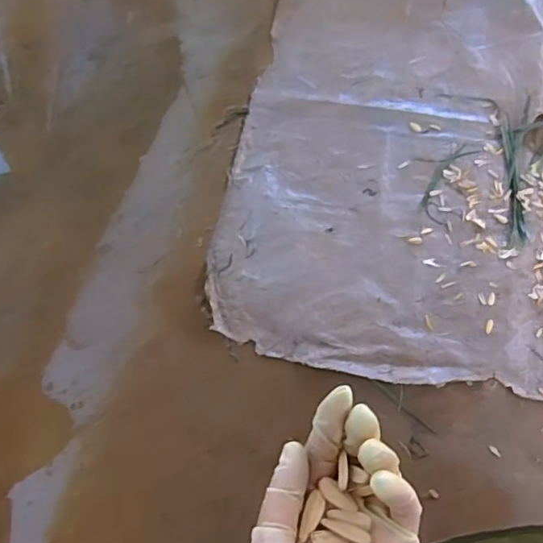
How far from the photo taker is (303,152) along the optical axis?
0.92 metres

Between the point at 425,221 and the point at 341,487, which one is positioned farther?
the point at 425,221

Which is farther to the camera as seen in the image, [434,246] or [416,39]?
[416,39]

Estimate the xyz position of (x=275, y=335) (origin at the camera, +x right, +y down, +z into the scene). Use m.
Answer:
(0.009, 0.093, 0.798)

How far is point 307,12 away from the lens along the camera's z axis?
1.02 m

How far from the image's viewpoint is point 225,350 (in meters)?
0.79

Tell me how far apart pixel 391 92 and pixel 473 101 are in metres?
0.14

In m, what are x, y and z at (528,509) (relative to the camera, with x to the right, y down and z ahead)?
(0.326, 0.303, 0.639)

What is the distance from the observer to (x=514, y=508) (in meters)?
0.64

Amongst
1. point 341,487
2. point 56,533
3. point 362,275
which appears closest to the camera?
point 341,487

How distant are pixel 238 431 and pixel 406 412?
0.23 meters

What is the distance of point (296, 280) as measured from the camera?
824mm

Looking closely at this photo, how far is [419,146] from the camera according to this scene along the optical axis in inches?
35.14

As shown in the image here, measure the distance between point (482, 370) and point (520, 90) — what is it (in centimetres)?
50.2

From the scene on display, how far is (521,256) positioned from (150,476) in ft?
1.99

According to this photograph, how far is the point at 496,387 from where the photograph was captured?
71.0 centimetres

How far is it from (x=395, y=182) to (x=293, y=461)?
2.190 feet

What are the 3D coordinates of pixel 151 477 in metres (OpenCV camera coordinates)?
(-0.149, 0.264, 0.725)

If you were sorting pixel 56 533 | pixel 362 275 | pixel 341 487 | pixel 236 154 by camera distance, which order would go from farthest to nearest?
pixel 236 154 > pixel 362 275 > pixel 56 533 > pixel 341 487

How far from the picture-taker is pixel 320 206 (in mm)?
871

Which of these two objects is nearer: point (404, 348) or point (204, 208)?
point (404, 348)

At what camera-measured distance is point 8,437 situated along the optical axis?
2.763ft

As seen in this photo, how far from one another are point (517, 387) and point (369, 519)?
525mm
